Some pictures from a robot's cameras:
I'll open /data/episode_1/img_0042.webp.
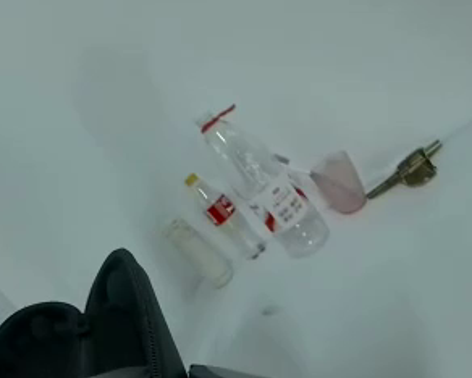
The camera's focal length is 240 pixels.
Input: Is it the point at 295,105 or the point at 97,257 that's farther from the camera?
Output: the point at 97,257
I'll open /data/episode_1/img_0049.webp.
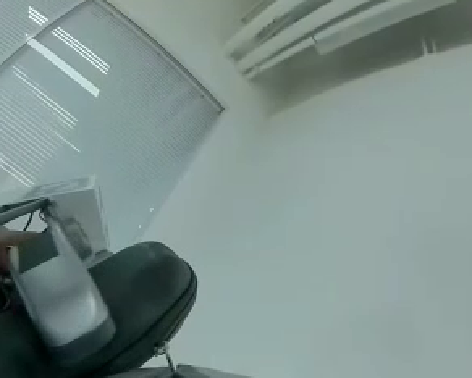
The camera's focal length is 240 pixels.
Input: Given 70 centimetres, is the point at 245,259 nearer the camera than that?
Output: no
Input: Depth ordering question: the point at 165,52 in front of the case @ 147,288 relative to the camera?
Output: no
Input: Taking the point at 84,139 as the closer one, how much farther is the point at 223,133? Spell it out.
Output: fifty-three centimetres
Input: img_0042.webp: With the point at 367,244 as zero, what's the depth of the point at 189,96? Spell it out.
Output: twelve centimetres
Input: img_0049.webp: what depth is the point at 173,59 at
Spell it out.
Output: one hundred forty-nine centimetres
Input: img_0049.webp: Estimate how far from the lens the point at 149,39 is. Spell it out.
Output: one hundred forty-two centimetres
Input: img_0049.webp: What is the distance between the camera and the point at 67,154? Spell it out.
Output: one hundred three centimetres
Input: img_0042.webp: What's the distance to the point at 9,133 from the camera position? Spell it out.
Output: sixty-three centimetres
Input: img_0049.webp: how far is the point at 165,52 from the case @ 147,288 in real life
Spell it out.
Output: one hundred sixty-nine centimetres
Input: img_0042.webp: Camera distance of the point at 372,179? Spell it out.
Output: forty-six centimetres
